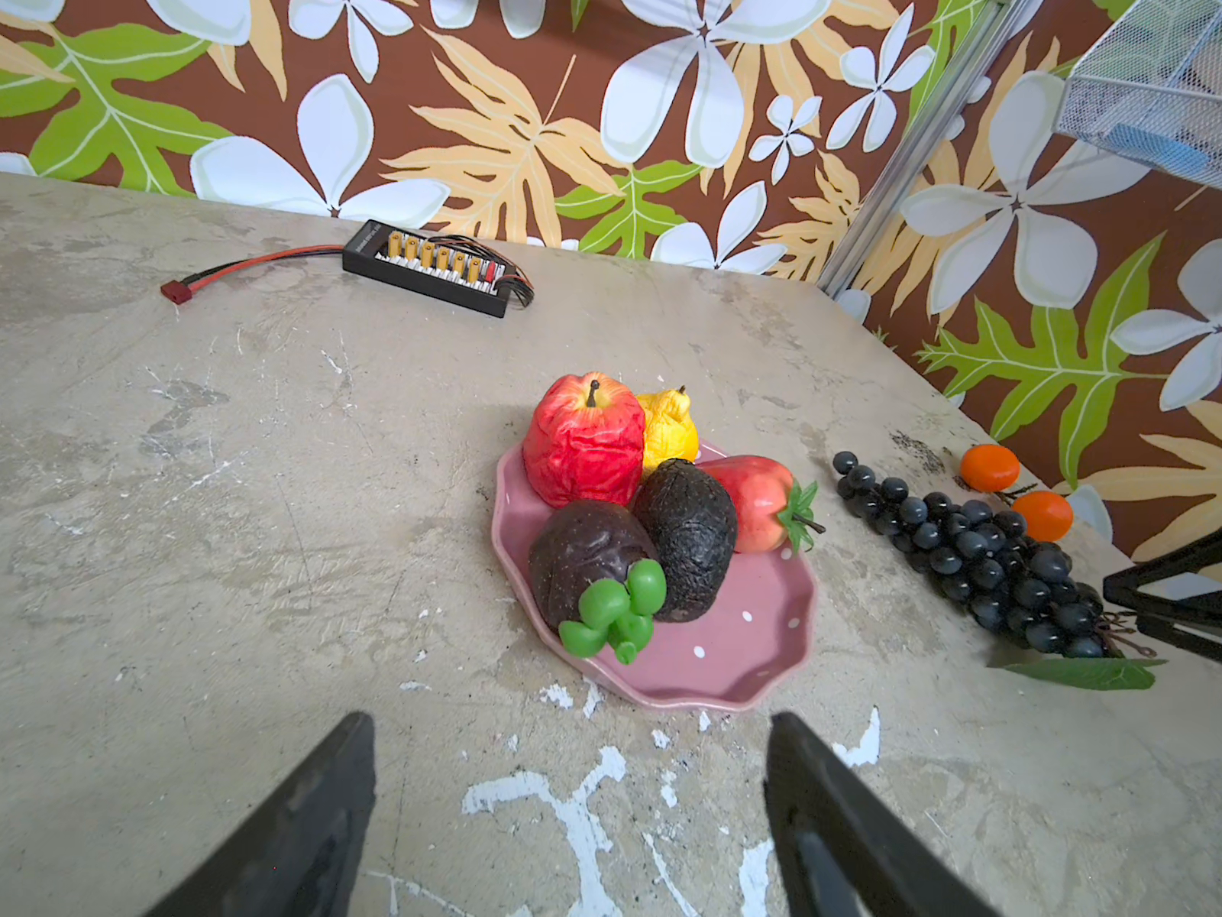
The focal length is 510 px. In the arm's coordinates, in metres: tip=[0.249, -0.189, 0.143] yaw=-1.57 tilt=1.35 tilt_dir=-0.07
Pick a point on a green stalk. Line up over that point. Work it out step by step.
Green stalk: pixel (606, 603)
Going straight down, the gripper lands at: (457, 909)
Gap right in the picture ≈ 0.036 m
Gap up in the picture ≈ 0.081 m
Picture right, in the arm's axes = (cos(yaw), sin(yaw)) = (cos(-1.57), sin(-1.57)) = (0.001, -1.000)
Picture up, in the arm's axes = (-sin(yaw), cos(yaw)) = (1.000, 0.001)
Move = gap right × picture right + gap up × picture up = 0.036 × (0.001, -1.000) + 0.081 × (1.000, 0.001) = (0.081, -0.036) m
New position = tip + move = (0.249, -0.189) + (0.081, -0.036) = (0.330, -0.225) m
Distance to move = √(0.081² + (-0.036)²) = 0.089 m
Lined up before moving (within 0.02 m)? 0.089 ≥ 0.02, so no
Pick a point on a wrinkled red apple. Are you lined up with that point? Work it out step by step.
Wrinkled red apple: pixel (583, 445)
Going straight down, the gripper lands at: (457, 909)
Gap right in the picture ≈ 0.026 m
Gap up in the picture ≈ 0.162 m
Picture right, in the arm's axes = (cos(yaw), sin(yaw)) = (cos(-1.57), sin(-1.57)) = (0.001, -1.000)
Picture up, in the arm's axes = (-sin(yaw), cos(yaw)) = (1.000, 0.001)
Move = gap right × picture right + gap up × picture up = 0.026 × (0.001, -1.000) + 0.162 × (1.000, 0.001) = (0.162, -0.026) m
New position = tip + move = (0.249, -0.189) + (0.162, -0.026) = (0.411, -0.215) m
Distance to move = √(0.162² + (-0.026)²) = 0.164 m
Lined up (within 0.02 m)? 0.164 ≥ 0.02, so no
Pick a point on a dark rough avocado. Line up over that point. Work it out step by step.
Dark rough avocado: pixel (686, 539)
Going straight down, the gripper lands at: (457, 909)
Gap right in the picture ≈ 0.081 m
Gap up in the picture ≈ 0.125 m
Picture right, in the arm's axes = (cos(yaw), sin(yaw)) = (cos(-1.57), sin(-1.57)) = (0.001, -1.000)
Picture up, in the arm's axes = (-sin(yaw), cos(yaw)) = (1.000, 0.001)
Move = gap right × picture right + gap up × picture up = 0.081 × (0.001, -1.000) + 0.125 × (1.000, 0.001) = (0.125, -0.081) m
New position = tip + move = (0.249, -0.189) + (0.125, -0.081) = (0.374, -0.270) m
Distance to move = √(0.125² + (-0.081)²) = 0.149 m
Lined up before moving (within 0.02 m)? 0.149 ≥ 0.02, so no
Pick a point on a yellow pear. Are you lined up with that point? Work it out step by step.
Yellow pear: pixel (671, 426)
Going straight down, the gripper lands at: (457, 909)
Gap right in the picture ≈ 0.087 m
Gap up in the picture ≈ 0.211 m
Picture right, in the arm's axes = (cos(yaw), sin(yaw)) = (cos(-1.57), sin(-1.57)) = (0.001, -1.000)
Picture up, in the arm's axes = (-sin(yaw), cos(yaw)) = (1.000, 0.001)
Move = gap right × picture right + gap up × picture up = 0.087 × (0.001, -1.000) + 0.211 × (1.000, 0.001) = (0.211, -0.087) m
New position = tip + move = (0.249, -0.189) + (0.211, -0.087) = (0.460, -0.276) m
Distance to move = √(0.211² + (-0.087)²) = 0.228 m
Lined up (within 0.02 m)? 0.228 ≥ 0.02, so no
